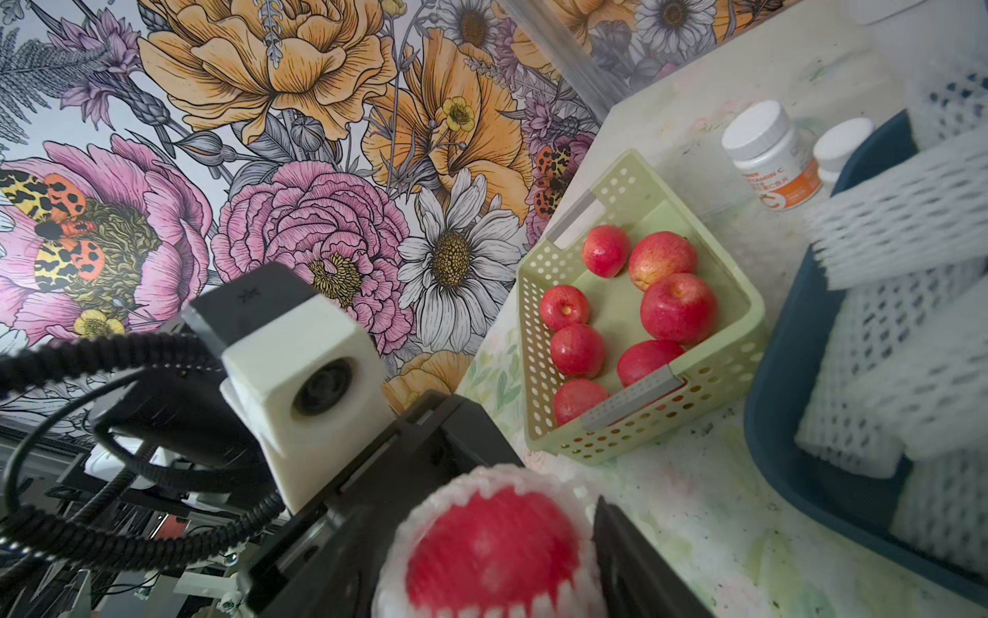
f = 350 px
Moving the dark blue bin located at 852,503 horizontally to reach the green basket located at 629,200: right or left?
left
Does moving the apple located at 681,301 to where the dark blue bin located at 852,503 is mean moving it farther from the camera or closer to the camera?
closer
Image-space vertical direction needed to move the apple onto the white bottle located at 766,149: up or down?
up
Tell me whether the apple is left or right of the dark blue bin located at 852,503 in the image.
left
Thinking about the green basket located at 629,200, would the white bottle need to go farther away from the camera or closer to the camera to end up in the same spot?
farther
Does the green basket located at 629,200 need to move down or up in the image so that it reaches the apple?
down
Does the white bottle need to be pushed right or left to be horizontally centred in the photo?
left
